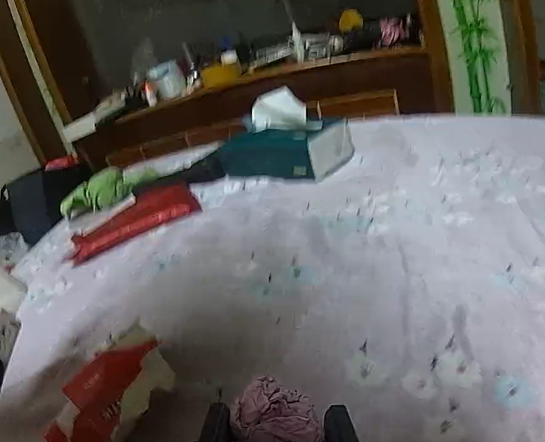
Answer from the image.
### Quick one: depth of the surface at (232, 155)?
Approximately 47.8 centimeters.

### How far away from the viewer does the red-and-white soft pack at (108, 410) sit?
The depth is 15.7 centimeters.

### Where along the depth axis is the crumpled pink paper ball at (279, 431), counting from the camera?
Somewhere near 9.9 centimeters.

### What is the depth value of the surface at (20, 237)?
It's 108.5 centimeters away.

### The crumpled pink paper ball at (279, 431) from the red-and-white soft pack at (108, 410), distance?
10.5 centimeters

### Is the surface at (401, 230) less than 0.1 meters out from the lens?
No

